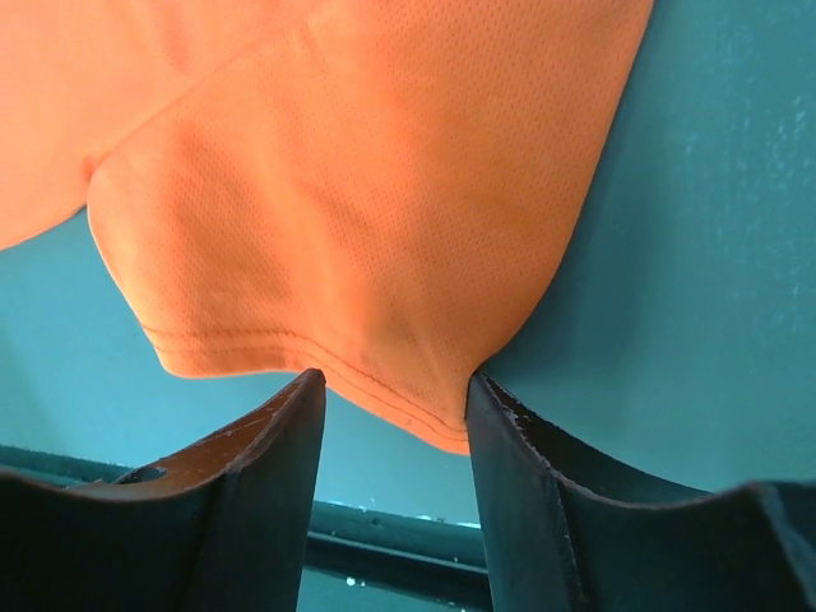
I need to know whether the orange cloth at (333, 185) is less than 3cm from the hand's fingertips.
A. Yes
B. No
B
